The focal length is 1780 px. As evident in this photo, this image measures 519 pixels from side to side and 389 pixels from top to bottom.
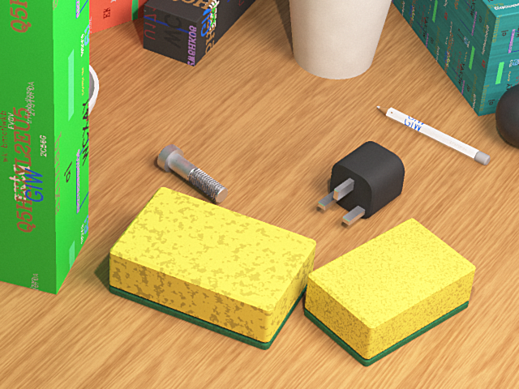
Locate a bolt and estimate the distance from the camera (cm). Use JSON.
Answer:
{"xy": [190, 173], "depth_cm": 124.0}

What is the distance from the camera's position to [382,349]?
1126mm

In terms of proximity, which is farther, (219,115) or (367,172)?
(219,115)

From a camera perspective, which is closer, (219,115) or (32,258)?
(32,258)

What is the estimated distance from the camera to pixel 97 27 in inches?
54.24

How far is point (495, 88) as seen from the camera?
131.8 cm

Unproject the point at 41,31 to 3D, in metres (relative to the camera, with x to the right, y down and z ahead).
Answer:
(-0.125, -0.094, 1.023)

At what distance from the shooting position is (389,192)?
122.9 cm

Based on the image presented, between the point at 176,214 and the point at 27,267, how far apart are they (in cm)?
10.3

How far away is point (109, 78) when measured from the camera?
1.337 meters

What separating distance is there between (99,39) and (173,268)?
304 millimetres

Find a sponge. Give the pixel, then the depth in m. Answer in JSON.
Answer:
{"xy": [388, 291], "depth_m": 1.127}

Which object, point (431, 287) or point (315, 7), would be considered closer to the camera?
point (431, 287)

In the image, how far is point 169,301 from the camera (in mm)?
1141

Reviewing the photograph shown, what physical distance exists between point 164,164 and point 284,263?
0.152 metres

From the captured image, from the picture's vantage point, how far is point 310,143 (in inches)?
50.93

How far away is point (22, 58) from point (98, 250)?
195 millimetres

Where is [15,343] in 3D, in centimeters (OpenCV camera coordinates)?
(-15.4, 9.4, 112.3)

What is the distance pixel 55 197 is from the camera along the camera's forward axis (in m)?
1.103
